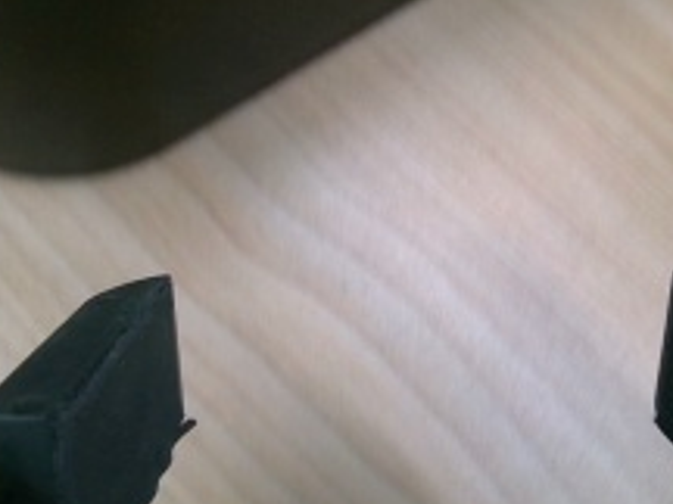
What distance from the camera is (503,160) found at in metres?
0.175

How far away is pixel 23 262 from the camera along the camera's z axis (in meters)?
0.146

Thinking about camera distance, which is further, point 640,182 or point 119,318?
point 640,182

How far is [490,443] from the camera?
14.7 centimetres

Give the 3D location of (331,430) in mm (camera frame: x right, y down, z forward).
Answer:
(-1, 38, 143)

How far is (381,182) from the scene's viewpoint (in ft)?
0.549

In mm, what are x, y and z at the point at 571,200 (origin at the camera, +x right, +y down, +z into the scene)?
(61, -13, 174)

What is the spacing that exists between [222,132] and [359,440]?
0.079 m

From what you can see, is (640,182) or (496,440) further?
(640,182)

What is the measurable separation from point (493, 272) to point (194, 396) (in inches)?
2.96

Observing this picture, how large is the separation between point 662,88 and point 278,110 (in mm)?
112

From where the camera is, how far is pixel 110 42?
121 millimetres

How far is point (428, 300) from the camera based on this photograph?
0.157 meters

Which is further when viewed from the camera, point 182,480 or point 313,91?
point 313,91

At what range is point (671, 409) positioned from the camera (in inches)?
3.59

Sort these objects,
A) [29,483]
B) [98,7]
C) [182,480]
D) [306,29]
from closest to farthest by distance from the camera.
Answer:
1. [29,483]
2. [98,7]
3. [182,480]
4. [306,29]

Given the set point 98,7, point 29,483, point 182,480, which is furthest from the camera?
point 182,480

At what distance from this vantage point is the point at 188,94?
15.0 cm

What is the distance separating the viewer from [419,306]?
0.513 feet

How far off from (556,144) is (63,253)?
0.125m

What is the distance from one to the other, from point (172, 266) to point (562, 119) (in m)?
0.110

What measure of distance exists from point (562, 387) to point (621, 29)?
113 mm

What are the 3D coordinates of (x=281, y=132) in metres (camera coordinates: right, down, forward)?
(-0.013, -0.029, 0.168)
